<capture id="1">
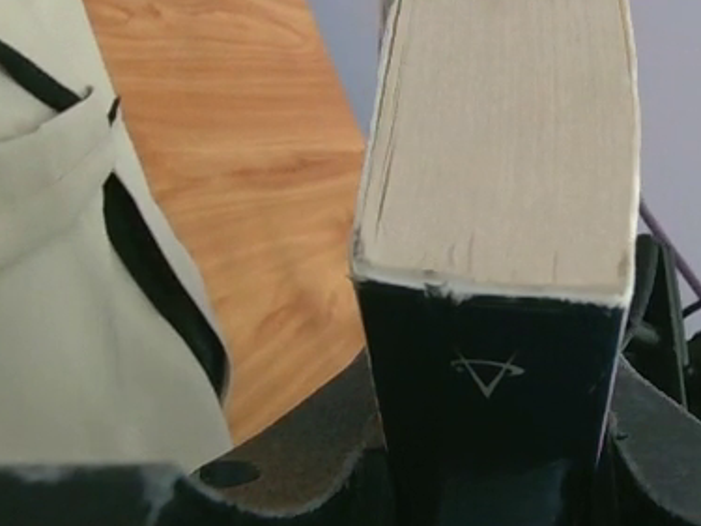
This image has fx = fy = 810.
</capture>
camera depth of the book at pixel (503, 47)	0.07 m
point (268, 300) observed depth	0.52 m
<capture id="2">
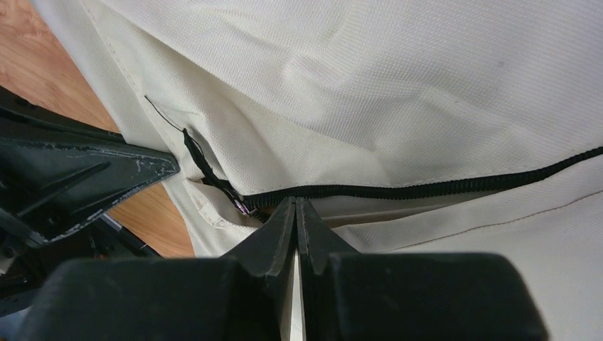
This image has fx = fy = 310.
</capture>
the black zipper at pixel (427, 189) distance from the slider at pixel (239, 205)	0.09 m
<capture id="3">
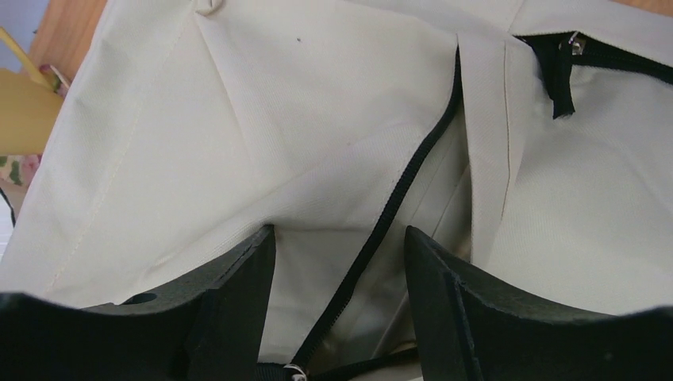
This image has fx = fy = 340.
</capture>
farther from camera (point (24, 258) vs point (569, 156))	point (24, 258)
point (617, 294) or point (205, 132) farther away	point (205, 132)
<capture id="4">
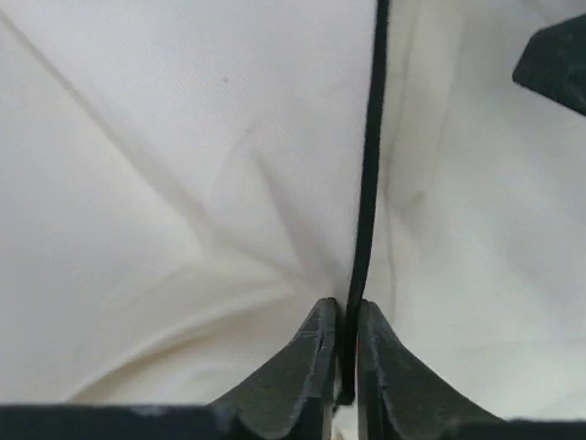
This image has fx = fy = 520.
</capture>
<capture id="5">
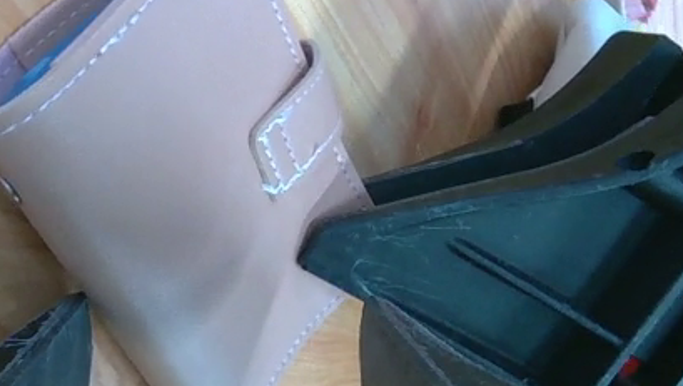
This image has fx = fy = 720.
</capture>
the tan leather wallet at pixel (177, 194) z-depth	0.14 m
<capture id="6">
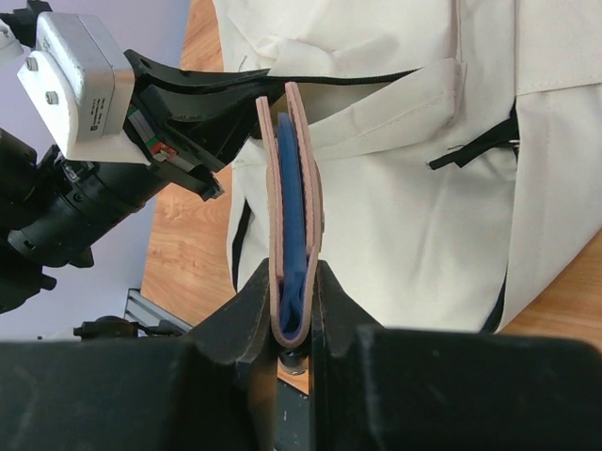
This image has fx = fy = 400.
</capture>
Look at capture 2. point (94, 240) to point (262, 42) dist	0.35 m
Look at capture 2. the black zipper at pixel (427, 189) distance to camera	0.13 m
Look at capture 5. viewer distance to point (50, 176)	0.12 m
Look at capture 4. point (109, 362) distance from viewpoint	0.21 m
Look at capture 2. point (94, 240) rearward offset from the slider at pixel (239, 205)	0.20 m
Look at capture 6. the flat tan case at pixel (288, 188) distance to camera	0.11 m
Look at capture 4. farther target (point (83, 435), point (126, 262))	point (126, 262)
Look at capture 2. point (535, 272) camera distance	0.13 m
